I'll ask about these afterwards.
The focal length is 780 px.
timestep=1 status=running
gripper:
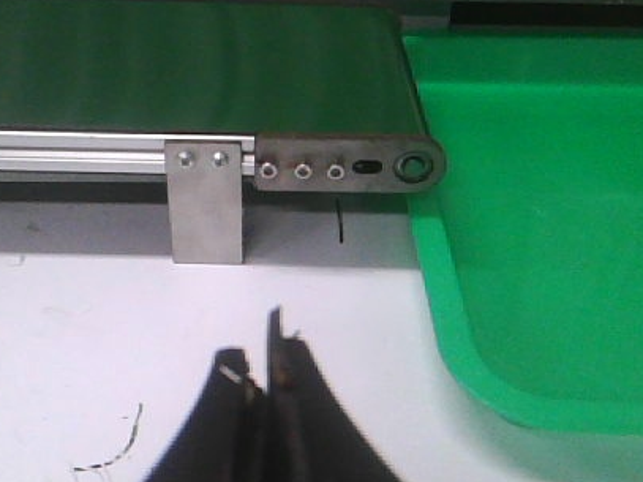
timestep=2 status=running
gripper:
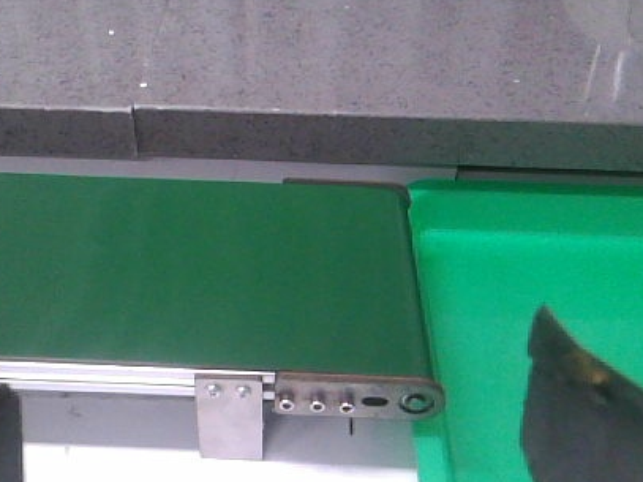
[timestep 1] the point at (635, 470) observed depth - 11.7 inches
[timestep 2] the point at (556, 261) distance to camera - 22.2 inches
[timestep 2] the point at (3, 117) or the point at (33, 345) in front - the point at (33, 345)
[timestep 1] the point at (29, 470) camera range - 10.9 inches
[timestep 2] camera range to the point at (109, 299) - 16.2 inches
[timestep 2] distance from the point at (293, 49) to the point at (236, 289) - 9.2 inches
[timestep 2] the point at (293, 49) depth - 22.8 inches
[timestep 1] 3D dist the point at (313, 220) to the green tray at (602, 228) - 5.8 inches
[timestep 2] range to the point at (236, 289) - 16.6 inches
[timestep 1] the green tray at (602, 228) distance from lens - 16.2 inches
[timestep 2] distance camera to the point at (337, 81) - 21.5 inches
